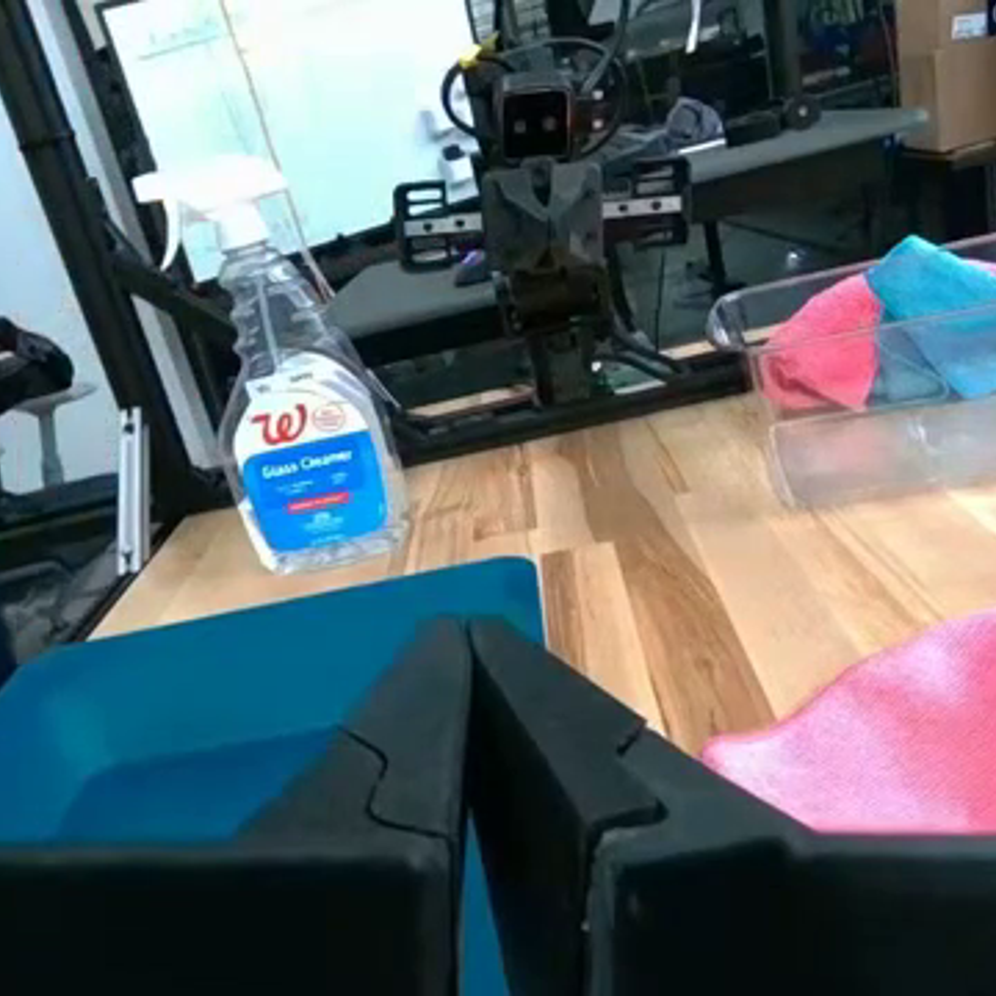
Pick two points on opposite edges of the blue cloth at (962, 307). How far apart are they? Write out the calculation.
Physical size: about 5.2 cm
Edge pixels: (925, 359), (989, 272)
Apparent size = sqrt((989 - 925)^2 + (359 - 272)^2) = 108 px
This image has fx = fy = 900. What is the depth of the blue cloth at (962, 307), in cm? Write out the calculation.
Distance from the camera = focal length * physical size / apparent size = 900 * 5.2 / 108 = 43.3 cm
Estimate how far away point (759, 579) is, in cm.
46.3
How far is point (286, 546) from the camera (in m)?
0.63
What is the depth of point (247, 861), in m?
0.04
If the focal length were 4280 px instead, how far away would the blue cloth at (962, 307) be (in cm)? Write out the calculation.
Distance from the camera = focal length * physical size / apparent size = 4280 * 5.2 / 108 = 206.1 cm
